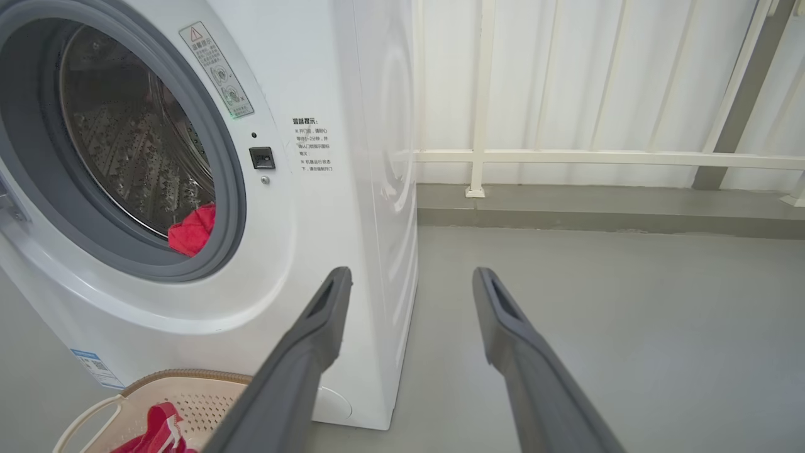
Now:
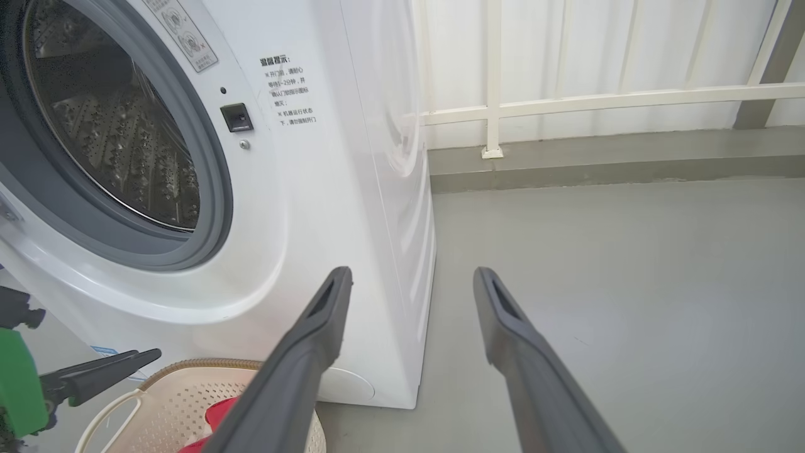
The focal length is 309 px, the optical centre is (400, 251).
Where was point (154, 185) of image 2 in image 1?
[154, 197]
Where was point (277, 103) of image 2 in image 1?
[301, 153]
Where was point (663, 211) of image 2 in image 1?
[625, 259]
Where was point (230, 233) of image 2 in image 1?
[237, 251]
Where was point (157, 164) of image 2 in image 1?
[159, 177]
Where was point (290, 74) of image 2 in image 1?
[316, 133]
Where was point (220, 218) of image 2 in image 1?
[230, 238]
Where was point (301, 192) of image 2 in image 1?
[310, 224]
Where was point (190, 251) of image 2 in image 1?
[196, 265]
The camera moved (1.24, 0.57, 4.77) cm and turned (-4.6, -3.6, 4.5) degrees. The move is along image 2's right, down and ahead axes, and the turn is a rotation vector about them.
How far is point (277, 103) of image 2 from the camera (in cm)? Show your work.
In image 1: (301, 153)
Lens distortion: small
Corrected for the turn = (301, 153) rotated by (4.6, 3.6, -4.5) degrees = (311, 135)
Shift in x = 311 - 277 = 34 px
Pixels from centre = 311 - 400 = -89 px
Depth = (focal length * move right - pixels from centre * move ahead) / shift = (309 * 1.24 - (-89) * 4.77) / 34 = (383.16 - (-424.53)) / 34 = 807.69 / 34 = 23.8 cm
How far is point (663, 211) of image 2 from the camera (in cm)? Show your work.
In image 1: (625, 259)
Lens distortion: small
Corrected for the turn = (625, 259) rotated by (4.6, 3.6, -4.5) degrees = (656, 215)
Shift in x = 656 - 663 = -7 px, too small to triangulate
Depth by eye: about 83.7 cm
